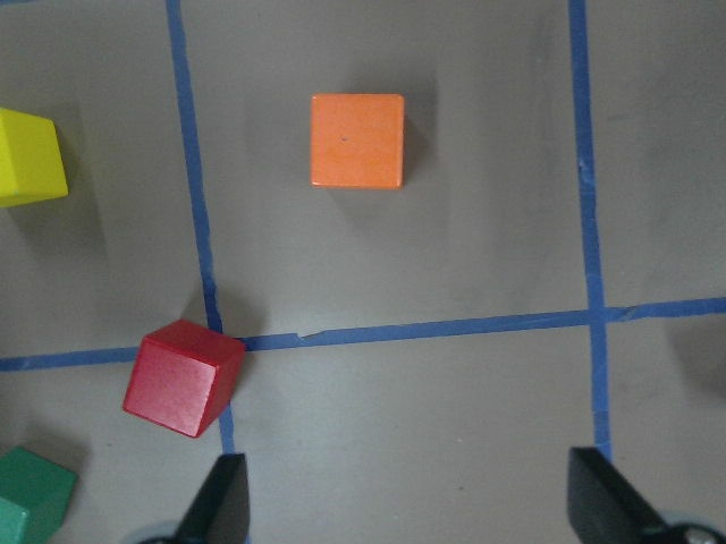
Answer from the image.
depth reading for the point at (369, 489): 35.6 cm
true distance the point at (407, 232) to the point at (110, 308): 20.5 cm
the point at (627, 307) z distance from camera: 32.8 cm
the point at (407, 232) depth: 33.3 cm
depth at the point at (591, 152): 31.9 cm
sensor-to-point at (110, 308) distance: 35.5 cm
